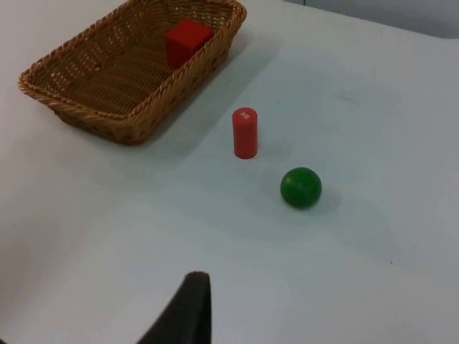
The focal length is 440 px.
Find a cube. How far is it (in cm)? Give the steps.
Position in the image: (187, 40)
Opposite edges: (167, 56), (201, 24)
Span in the image = √((201 − 167)² + (56 − 24)²) = 47 px
True span ≈ 6.5 cm
Depth = focal length × true span / span in the image = 440 × 6.5 / 47 = 60.9 cm
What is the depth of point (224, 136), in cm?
56.1
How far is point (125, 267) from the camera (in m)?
0.443
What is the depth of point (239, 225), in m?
0.469
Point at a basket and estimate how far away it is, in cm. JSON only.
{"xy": [108, 118], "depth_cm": 49.3}
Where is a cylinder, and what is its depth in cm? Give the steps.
Position in the image: (244, 133)
Opposite edges: (233, 132), (257, 132)
Span in the image = 257 − 233 = 24 px
True span ≈ 2.7 cm
Depth = focal length × true span / span in the image = 440 × 2.7 / 24 = 49.5 cm
